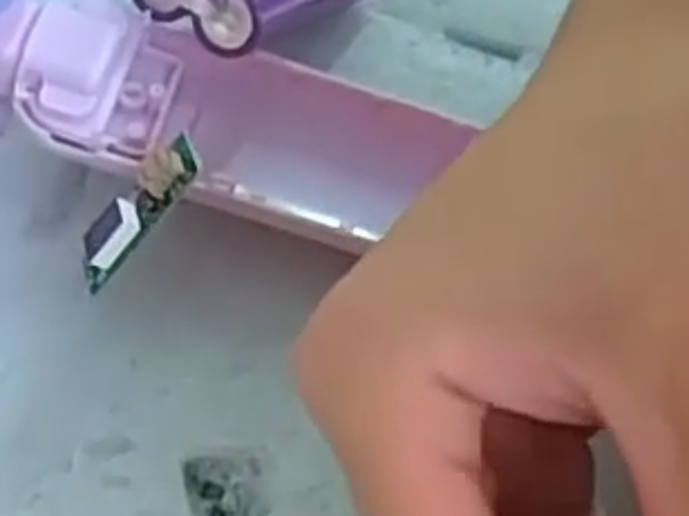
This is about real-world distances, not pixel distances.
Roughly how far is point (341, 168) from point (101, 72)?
2.37 inches

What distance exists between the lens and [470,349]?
185 mm

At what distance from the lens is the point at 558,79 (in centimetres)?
22.2

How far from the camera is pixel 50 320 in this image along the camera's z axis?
271 mm

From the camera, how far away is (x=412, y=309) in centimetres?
18.5

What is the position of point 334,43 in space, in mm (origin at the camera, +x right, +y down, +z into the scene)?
(-3, -55, 328)

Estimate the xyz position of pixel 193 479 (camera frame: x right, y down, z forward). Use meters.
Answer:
(-0.032, 0.046, 0.264)

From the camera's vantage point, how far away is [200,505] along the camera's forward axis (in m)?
0.261

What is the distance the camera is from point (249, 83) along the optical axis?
299mm

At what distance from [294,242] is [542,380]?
0.350 ft

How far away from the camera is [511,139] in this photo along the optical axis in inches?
8.43

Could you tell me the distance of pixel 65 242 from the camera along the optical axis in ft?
0.940

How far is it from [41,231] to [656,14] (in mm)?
143

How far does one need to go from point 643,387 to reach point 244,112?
0.143 metres

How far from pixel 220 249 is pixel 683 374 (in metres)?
0.126

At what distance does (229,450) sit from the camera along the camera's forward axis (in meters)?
0.264

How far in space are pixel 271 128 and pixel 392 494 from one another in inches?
5.31

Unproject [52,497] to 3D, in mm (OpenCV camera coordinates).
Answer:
(-58, 47, 249)
